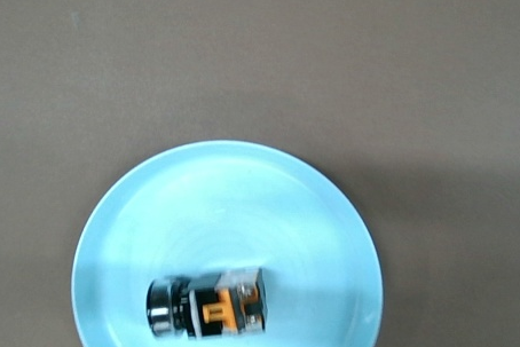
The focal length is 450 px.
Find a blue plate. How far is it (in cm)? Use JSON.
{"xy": [209, 205], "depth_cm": 27.1}
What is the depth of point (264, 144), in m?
0.270
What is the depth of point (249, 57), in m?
0.263
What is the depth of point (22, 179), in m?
0.280
